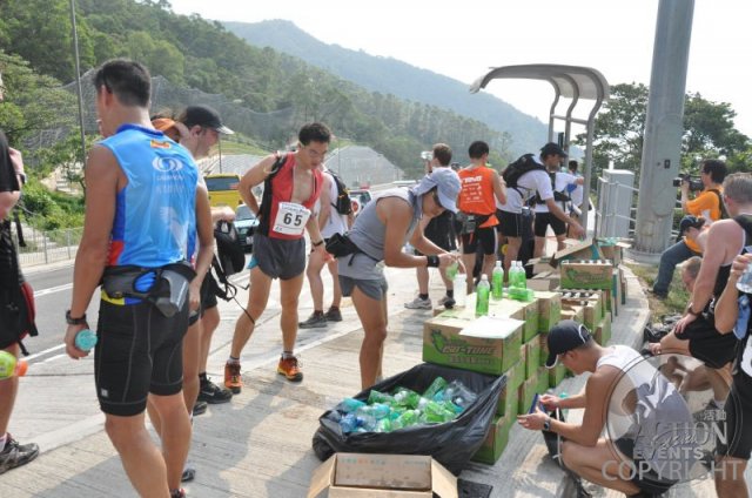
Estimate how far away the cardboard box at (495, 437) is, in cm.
339.3
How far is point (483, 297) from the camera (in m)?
4.125
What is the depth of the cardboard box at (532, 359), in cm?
412.5
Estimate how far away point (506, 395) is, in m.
3.510
